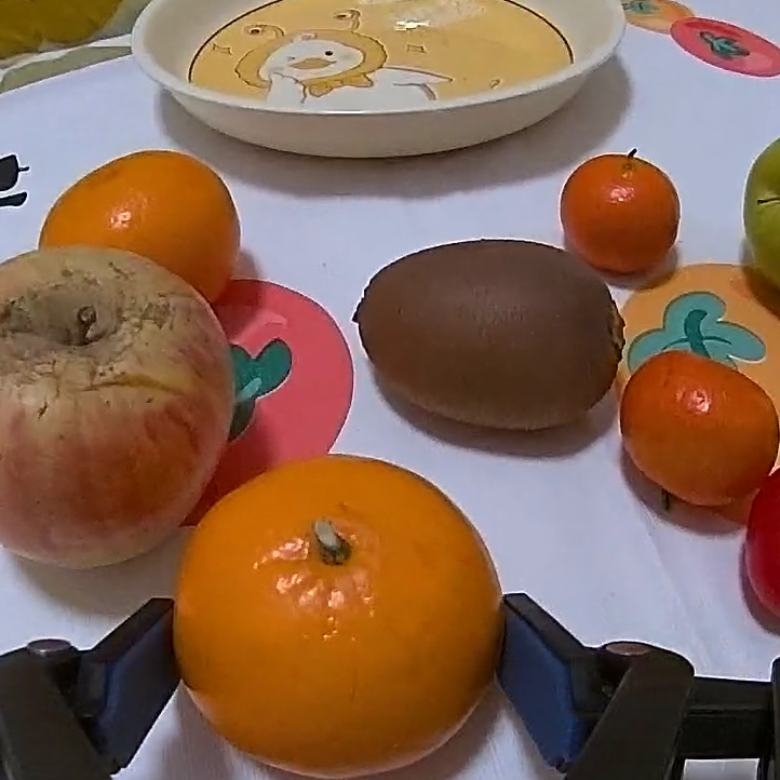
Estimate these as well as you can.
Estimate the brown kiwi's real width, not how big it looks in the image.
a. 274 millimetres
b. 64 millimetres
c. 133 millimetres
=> b.
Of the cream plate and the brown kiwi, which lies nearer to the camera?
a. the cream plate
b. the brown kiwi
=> b.
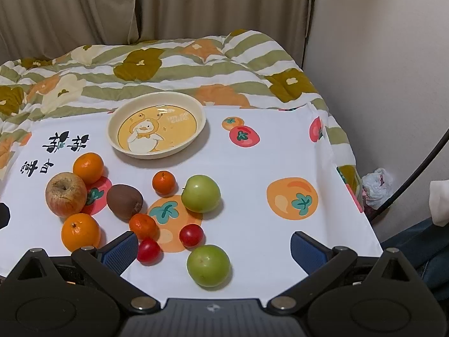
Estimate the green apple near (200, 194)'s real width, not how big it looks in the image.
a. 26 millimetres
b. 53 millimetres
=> b.
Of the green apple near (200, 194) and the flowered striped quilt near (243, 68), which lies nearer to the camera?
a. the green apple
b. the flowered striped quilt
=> a.
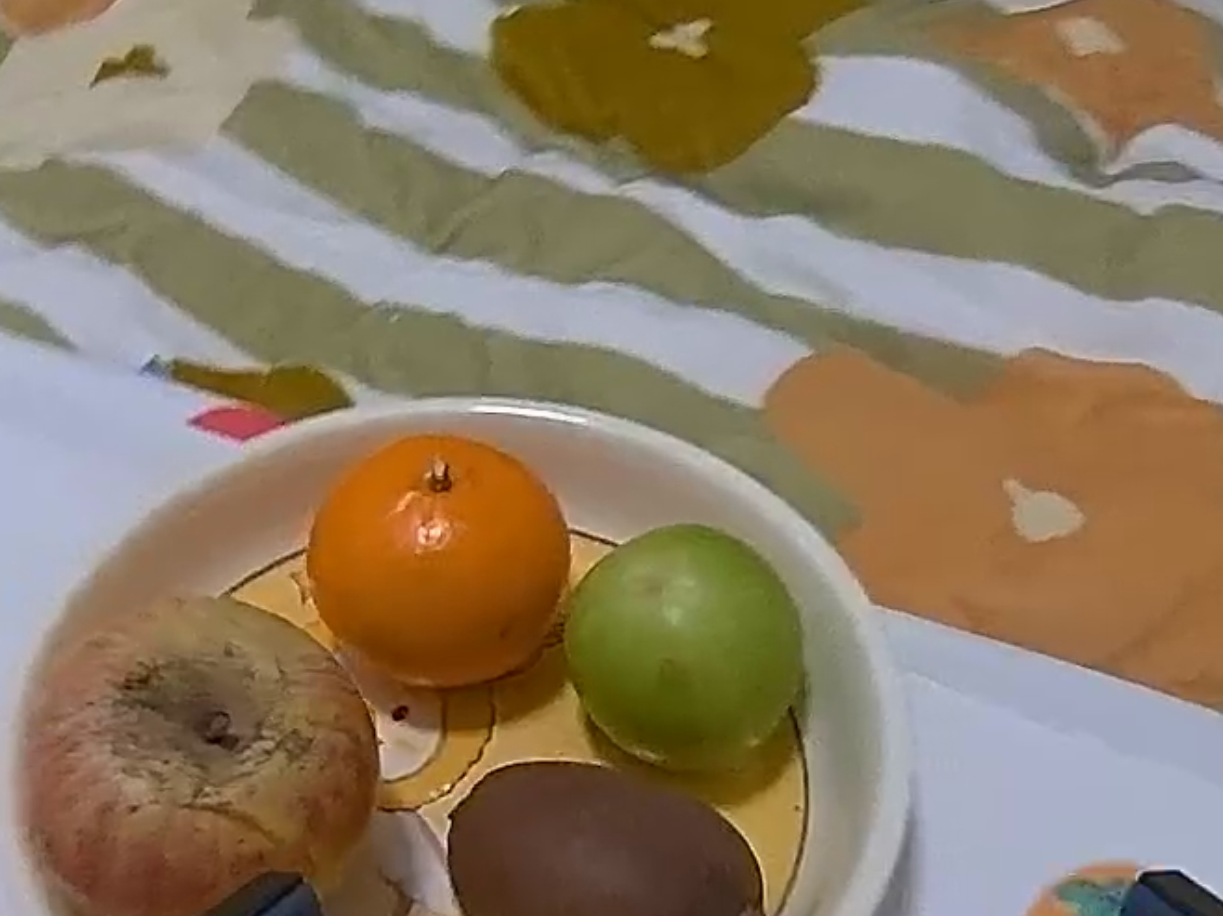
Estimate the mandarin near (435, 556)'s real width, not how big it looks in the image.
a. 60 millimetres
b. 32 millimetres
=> a.
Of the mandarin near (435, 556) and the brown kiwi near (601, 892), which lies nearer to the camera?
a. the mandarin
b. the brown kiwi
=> b.
